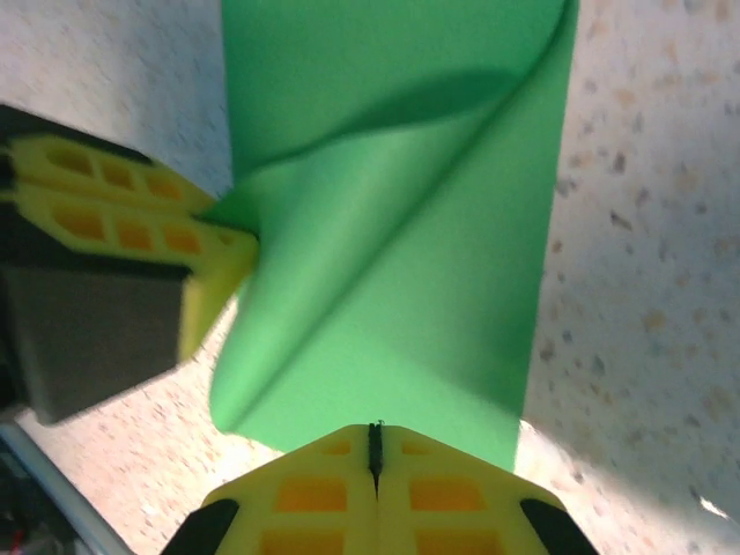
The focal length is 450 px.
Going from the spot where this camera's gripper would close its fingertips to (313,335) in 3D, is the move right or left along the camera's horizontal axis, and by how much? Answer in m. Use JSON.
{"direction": "left", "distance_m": 0.018}

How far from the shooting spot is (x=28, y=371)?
99 mm

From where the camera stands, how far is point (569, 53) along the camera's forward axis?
8.3 centimetres

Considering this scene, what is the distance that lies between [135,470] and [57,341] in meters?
0.173

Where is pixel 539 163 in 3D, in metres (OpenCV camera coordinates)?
(0.033, -0.024, 0.089)

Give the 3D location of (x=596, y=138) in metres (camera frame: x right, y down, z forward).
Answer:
(0.041, -0.027, 0.083)

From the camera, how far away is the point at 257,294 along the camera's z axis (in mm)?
129

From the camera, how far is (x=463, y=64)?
95 mm

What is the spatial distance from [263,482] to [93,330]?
0.189ft

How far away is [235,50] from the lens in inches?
5.29

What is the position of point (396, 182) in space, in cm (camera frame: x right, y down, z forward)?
(0.5, -2.2, 9.8)

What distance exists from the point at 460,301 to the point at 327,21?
7.7 cm

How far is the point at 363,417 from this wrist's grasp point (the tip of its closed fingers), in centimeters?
3.8

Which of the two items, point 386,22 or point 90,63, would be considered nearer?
point 386,22

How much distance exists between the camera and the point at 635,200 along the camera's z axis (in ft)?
0.265

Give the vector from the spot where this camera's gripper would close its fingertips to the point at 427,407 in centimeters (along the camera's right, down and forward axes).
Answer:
(1.3, -0.2, 2.3)

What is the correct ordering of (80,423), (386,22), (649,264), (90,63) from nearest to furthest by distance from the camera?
(649,264) → (386,22) → (90,63) → (80,423)

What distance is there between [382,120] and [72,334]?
0.084 metres

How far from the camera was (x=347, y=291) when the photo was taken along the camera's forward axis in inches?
4.76

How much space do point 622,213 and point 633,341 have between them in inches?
0.96

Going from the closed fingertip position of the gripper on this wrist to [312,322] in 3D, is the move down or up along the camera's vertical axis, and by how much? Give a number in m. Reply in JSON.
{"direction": "up", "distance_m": 0.023}

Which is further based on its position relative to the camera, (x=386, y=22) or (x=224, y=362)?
(x=224, y=362)

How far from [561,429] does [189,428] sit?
0.512 ft

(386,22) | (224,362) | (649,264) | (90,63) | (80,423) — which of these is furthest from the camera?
(80,423)

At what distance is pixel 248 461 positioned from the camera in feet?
0.558

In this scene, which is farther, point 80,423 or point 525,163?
point 80,423

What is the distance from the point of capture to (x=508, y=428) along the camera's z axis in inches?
4.09
